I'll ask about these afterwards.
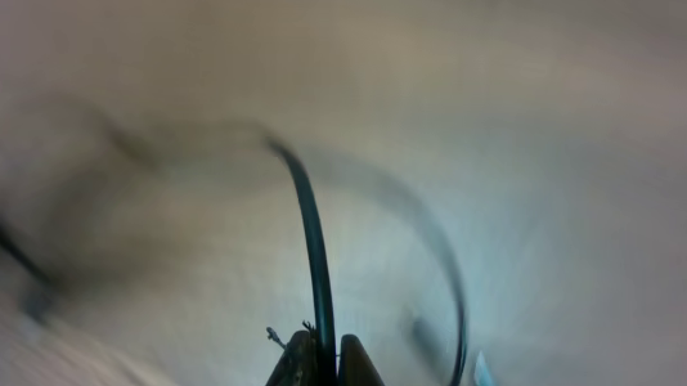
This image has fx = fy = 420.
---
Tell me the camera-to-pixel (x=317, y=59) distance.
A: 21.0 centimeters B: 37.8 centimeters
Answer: B
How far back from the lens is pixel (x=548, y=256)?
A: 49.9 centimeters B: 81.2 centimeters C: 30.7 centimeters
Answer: C
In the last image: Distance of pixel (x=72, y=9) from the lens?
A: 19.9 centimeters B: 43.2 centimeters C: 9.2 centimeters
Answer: B
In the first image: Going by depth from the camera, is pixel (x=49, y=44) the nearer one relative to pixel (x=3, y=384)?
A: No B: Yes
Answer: A
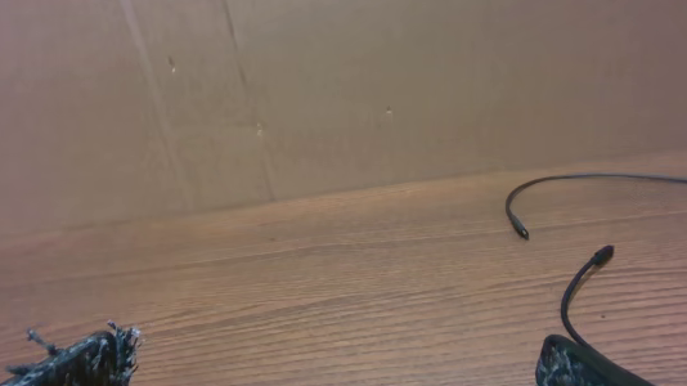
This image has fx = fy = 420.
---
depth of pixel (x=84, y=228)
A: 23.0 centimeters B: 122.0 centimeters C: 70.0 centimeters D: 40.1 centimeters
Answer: C
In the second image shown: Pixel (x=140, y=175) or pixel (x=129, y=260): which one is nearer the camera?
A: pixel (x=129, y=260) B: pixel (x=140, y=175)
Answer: A
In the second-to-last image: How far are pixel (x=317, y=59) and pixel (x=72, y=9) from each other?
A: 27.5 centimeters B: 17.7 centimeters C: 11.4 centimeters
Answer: A
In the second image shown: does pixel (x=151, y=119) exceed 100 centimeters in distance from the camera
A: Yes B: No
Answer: B
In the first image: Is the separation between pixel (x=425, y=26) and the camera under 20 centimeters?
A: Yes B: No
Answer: B
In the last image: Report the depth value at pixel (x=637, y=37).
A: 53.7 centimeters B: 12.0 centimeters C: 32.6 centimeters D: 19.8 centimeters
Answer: A
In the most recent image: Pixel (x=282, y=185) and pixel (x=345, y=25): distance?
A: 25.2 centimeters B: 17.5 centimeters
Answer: A
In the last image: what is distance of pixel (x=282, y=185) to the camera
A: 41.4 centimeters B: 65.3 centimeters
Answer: B
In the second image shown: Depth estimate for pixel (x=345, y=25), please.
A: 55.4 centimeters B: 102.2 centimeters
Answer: A
